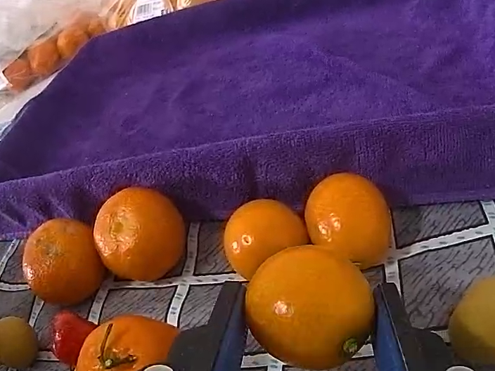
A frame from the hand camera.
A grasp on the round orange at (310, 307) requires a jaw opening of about 3.3 centimetres.
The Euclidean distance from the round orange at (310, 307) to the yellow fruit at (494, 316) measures 5.4 centimetres.
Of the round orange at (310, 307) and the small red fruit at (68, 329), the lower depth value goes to the round orange.
